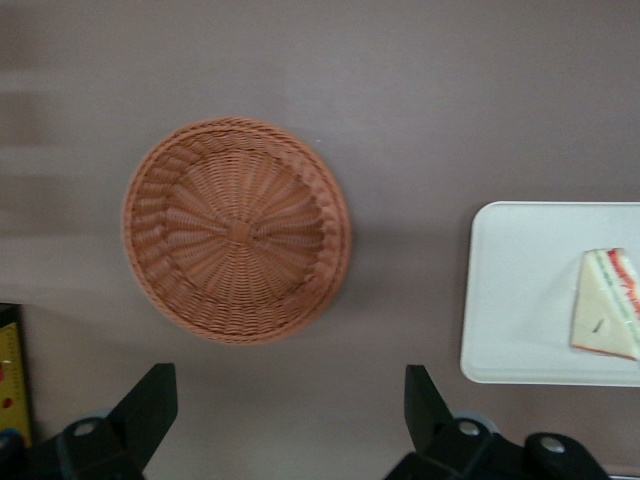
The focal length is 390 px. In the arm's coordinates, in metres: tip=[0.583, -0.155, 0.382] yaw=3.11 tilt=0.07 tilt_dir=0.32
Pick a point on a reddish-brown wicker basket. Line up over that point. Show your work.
Reddish-brown wicker basket: at (236, 230)
Where the gripper would land: (328, 235)
Offset right in the picture ≈ -0.127 m
Offset up in the picture ≈ 0.003 m
Picture right, in the arm's axes = (cos(yaw), sin(yaw)) = (cos(3.11), sin(3.11)) = (-1.000, 0.032)
Picture up, in the arm's axes = (-sin(yaw), cos(yaw)) = (-0.032, -1.000)
Move = offset right × picture right + offset up × picture up = -0.127 × (-1.000, 0.032) + 0.003 × (-0.032, -1.000) = (0.127, -0.007) m
Goal = tip + move = (0.583, -0.155) + (0.127, -0.007) = (0.710, -0.162) m
Length of the move = √(0.127² + (-0.007)²) = 0.127 m
Lined up before moving (within 0.02 m)? 0.127 ≥ 0.02, so no
